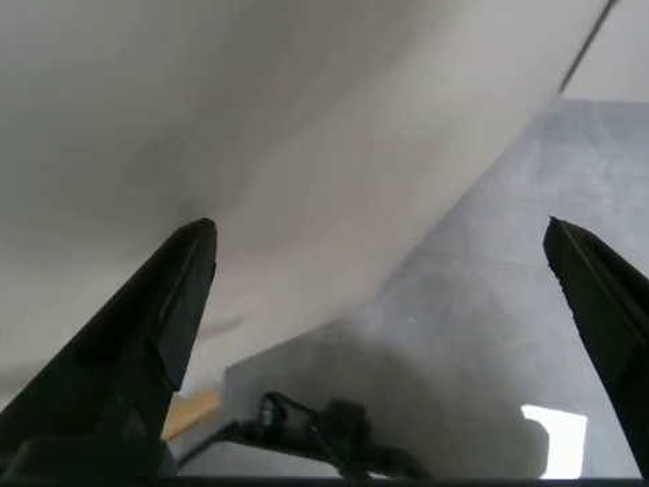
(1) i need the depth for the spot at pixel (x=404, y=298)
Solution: 708 mm
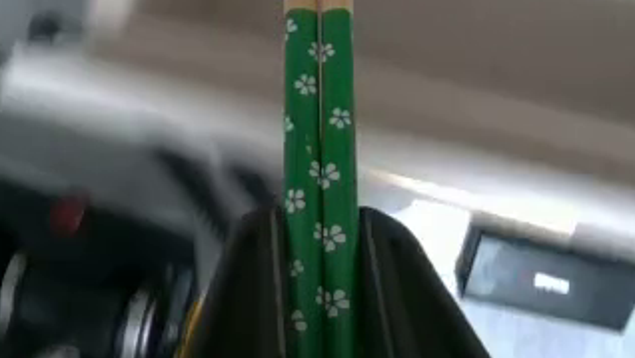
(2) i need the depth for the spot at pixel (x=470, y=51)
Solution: 407 mm
